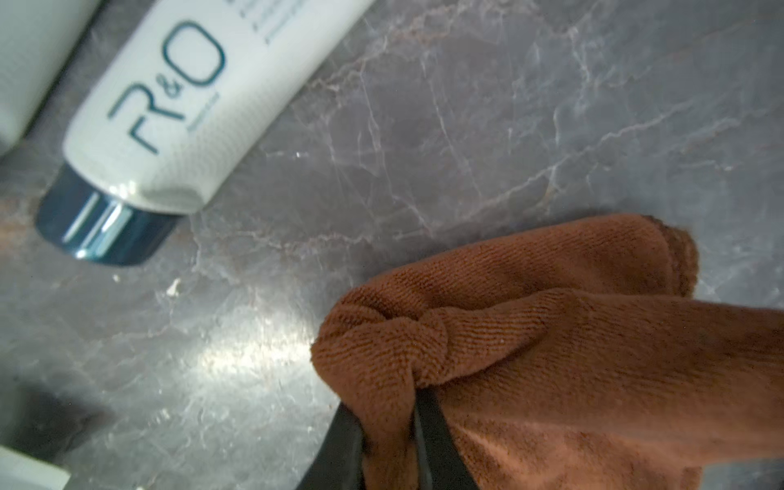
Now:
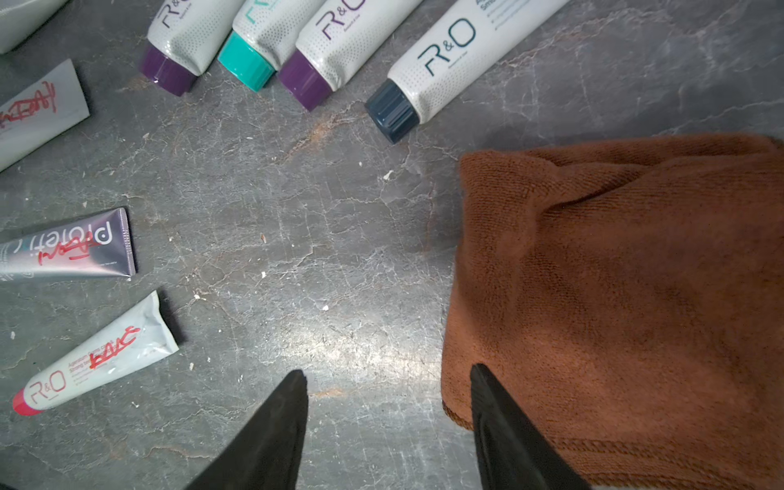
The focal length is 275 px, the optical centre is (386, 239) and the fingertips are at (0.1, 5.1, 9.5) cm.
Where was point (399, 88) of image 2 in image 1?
[90, 185]
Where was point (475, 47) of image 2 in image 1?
[234, 83]
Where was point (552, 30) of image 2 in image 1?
[382, 25]
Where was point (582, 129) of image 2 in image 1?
[447, 181]
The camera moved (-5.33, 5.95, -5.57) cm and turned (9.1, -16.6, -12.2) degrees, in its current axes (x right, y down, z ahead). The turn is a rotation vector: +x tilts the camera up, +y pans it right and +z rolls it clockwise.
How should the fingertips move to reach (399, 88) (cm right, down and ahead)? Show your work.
Match in image 1: (90, 185)
Lens distortion: small
Without the rotation = (90, 185) rotated by (-9.1, 16.6, 12.2) degrees = (238, 196)
Shift in x = 238 - 399 = -161 px
Pixels from centre = 238 - 386 = -148 px
Depth = (focal length * move right - pixels from centre * move ahead) / shift = (275 * (-5.33) - (-148) * (-5.57)) / (-161) = (-1465.75 - 824.36) / (-161) = -2290.11 / (-161) = 14.2 cm
Right of the camera: about 0.7 cm
Down from the camera: about -7.3 cm
Offset = (right, down, depth) - fingertips = (0.7, -7.3, 14.2) - (0.1, 5.1, 9.5) = (0.6, -12.4, 4.7) cm
Would the fingertips close on that exact spot? no
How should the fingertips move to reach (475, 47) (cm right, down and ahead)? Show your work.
Match in image 1: (234, 83)
Lens distortion: small
Without the rotation = (234, 83) rotated by (-9.1, 16.6, 12.2) degrees = (358, 131)
Shift in x = 358 - 475 = -117 px
Pixels from centre = 358 - 386 = -28 px
Depth = (focal length * move right - pixels from centre * move ahead) / shift = (275 * (-5.33) - (-28) * (-5.57)) / (-117) = (-1465.75 - 155.96) / (-117) = -1621.71 / (-117) = 13.9 cm
Right of the camera: about 4.5 cm
Down from the camera: about -9.1 cm
Offset = (right, down, depth) - fingertips = (4.5, -9.1, 13.9) - (0.1, 5.1, 9.5) = (4.4, -14.2, 4.4) cm
Would the fingertips close on that exact spot? no
